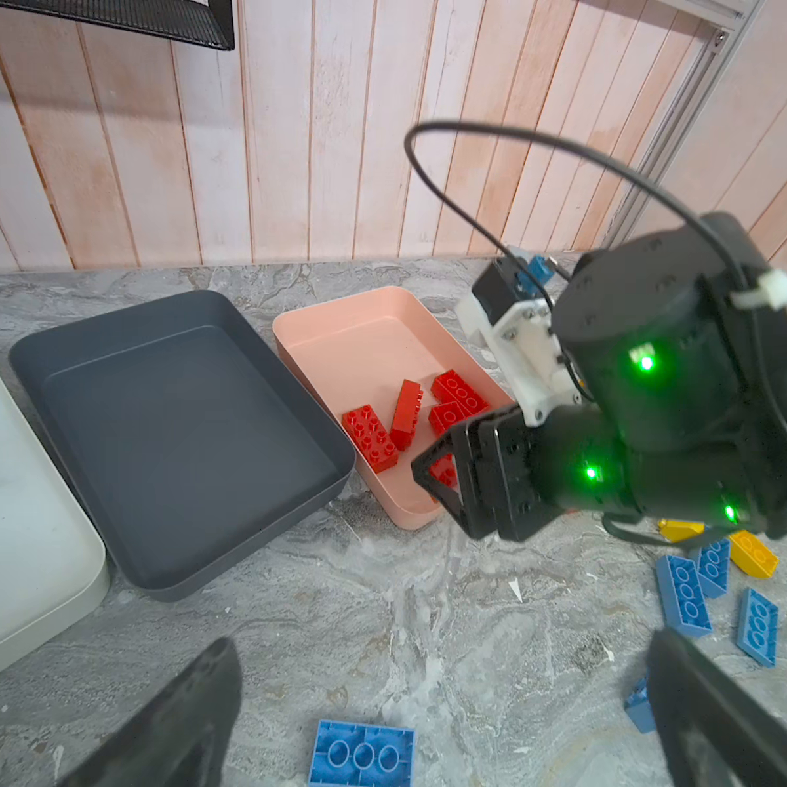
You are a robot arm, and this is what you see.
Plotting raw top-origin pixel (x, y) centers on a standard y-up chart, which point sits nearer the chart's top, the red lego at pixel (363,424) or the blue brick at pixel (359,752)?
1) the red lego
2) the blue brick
2)
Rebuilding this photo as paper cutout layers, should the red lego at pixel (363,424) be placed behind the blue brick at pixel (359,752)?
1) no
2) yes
2)
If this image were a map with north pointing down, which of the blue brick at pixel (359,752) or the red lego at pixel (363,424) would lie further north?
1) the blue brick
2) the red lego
1)
